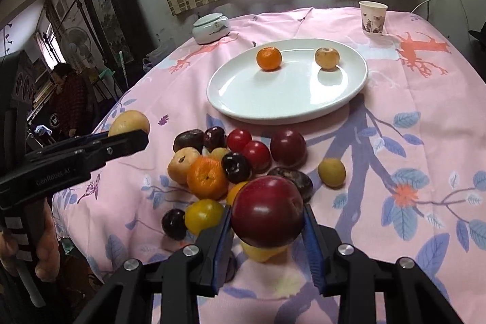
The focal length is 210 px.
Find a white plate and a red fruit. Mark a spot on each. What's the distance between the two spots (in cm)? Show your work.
White plate: at (297, 92), depth ≈ 29.9 cm
Red fruit: at (268, 206), depth ≈ 10.3 cm
Gap in the image plane ≈ 12.8 cm
Depth gap = 29.9 - 10.3 = 19.6 cm
Distance = sqrt(gap in the image plane^2 + depth gap^2) = sqrt(12.8^2 + 19.6^2) = 23.4 cm
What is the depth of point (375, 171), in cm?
19.6
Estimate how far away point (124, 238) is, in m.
0.191
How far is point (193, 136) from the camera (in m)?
0.253
